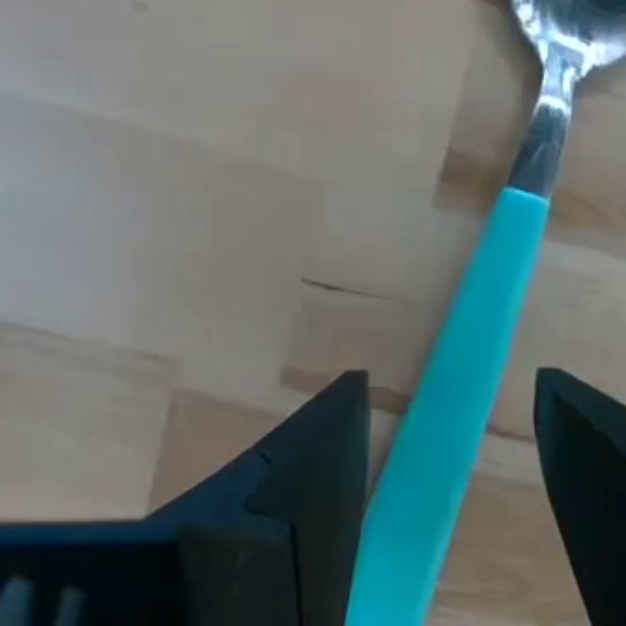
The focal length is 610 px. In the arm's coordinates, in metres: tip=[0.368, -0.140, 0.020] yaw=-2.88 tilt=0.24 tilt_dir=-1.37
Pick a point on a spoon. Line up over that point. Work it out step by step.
Spoon: pixel (597, 0)
Spot straight below the gripper: (447, 364)
Offset right in the picture: about 0.031 m
Offset up in the picture: about 0.076 m
Picture right, in the arm's axes = (cos(yaw), sin(yaw)) = (cos(-2.88), sin(-2.88)) = (-0.966, -0.259)
Picture up, in the arm's axes = (-sin(yaw), cos(yaw)) = (0.259, -0.966)
Move = offset right * picture right + offset up * picture up = 0.031 * (-0.966, -0.259) + 0.076 * (0.259, -0.966) = (-0.010, -0.081) m
Goal = tip + move = (0.368, -0.140) + (-0.010, -0.081) = (0.358, -0.221) m
Distance to move = sqrt((-0.010)^2 + (-0.081)^2) = 0.082 m
Lined up before moving (within 0.02 m)? 0.082 >= 0.02, so no
